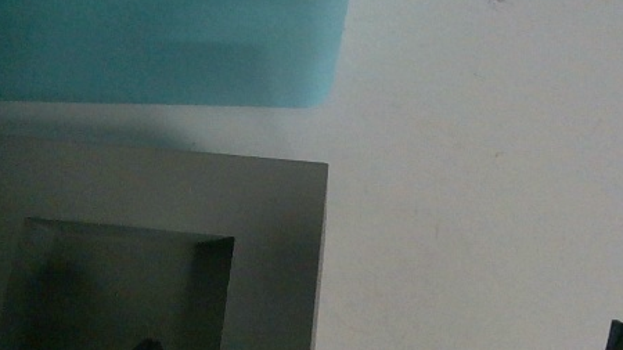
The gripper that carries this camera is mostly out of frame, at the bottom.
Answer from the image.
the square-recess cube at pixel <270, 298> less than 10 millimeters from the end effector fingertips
no

